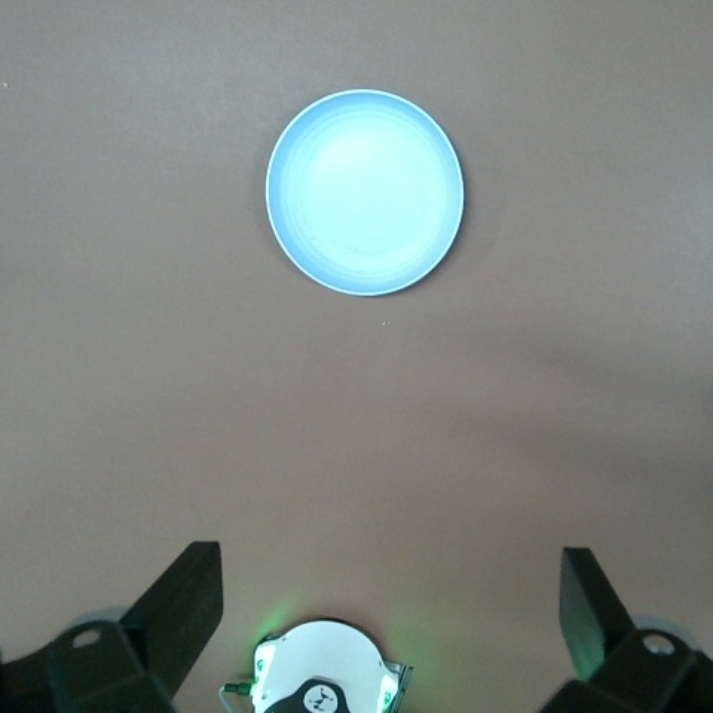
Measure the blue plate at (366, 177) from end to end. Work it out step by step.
Physical size ≈ 20.1 cm
Endpoints: (364, 89), (364, 294)
Size in the image = 294 - 89 = 205 px
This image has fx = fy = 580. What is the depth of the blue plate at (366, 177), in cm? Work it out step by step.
Distance from the camera = focal length * physical size / size in the image = 580 * 20.1 / 205 = 56.9 cm
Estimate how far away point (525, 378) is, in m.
0.65
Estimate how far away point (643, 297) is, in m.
0.62
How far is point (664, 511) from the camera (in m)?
0.68
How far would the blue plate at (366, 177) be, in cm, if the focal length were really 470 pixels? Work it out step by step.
Distance from the camera = focal length * physical size / size in the image = 470 * 20.1 / 205 = 46.1 cm
